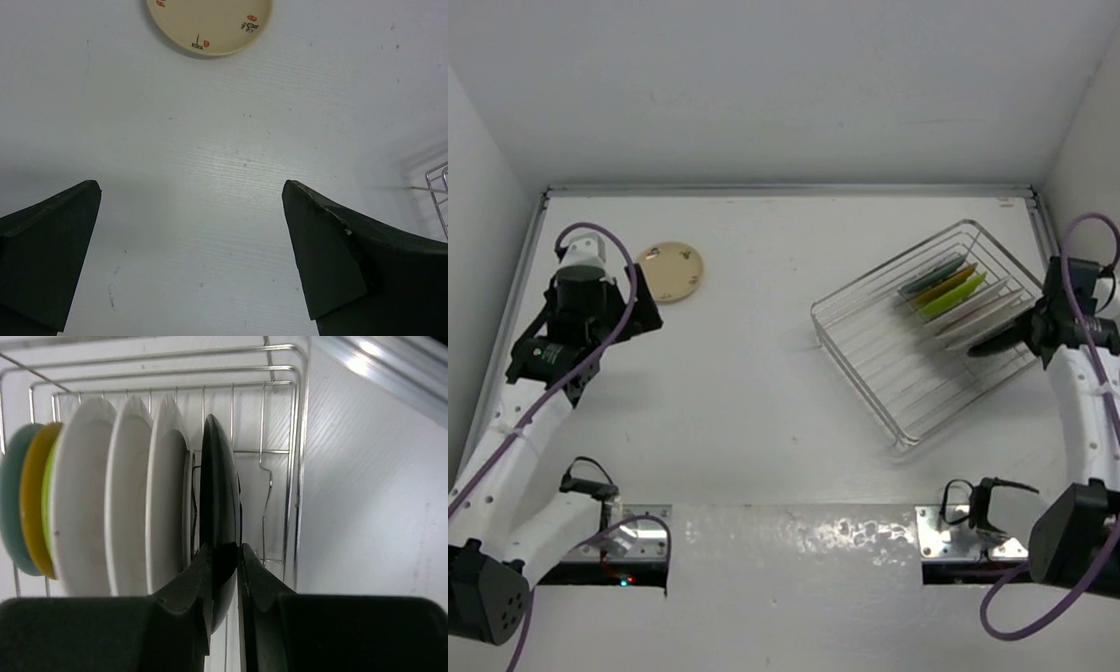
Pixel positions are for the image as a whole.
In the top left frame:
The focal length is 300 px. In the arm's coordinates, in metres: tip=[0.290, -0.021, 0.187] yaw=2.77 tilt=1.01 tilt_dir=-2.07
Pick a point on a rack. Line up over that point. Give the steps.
Rack: at (440, 196)
Spot straight below the gripper: (165, 186)
Error right in the image ~ 0.361 m
Error up in the image ~ -0.018 m
Image right, in the arm's axes = (cos(yaw), sin(yaw)) = (cos(2.77), sin(2.77)) = (-0.932, 0.363)
Image up, in the arm's axes = (-sin(yaw), cos(yaw)) = (-0.363, -0.932)
Move = error right * image right + error up * image up = 0.361 * (-0.932, 0.363) + (-0.018) * (-0.363, -0.932) = (-0.330, 0.148) m
New position = tip + move = (0.290, -0.021) + (-0.330, 0.148) = (-0.040, 0.127) m
Length of the move = sqrt((-0.330)**2 + 0.148**2) = 0.362 m
Lined up before the move (within 0.02 m)? 0.362 >= 0.02, so no
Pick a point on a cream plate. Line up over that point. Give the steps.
Cream plate: at (209, 6)
Spot straight below the gripper: (165, 186)
Error right in the image ~ 0.048 m
Error up in the image ~ 0.209 m
Image right, in the arm's axes = (cos(yaw), sin(yaw)) = (cos(2.77), sin(2.77)) = (-0.932, 0.363)
Image up, in the arm's axes = (-sin(yaw), cos(yaw)) = (-0.363, -0.932)
Move = error right * image right + error up * image up = 0.048 * (-0.932, 0.363) + 0.209 * (-0.363, -0.932) = (-0.121, -0.177) m
New position = tip + move = (0.290, -0.021) + (-0.121, -0.177) = (0.169, -0.198) m
Length of the move = sqrt((-0.121)**2 + (-0.177)**2) = 0.214 m
Lined up before the move (within 0.02 m)? 0.214 >= 0.02, so no
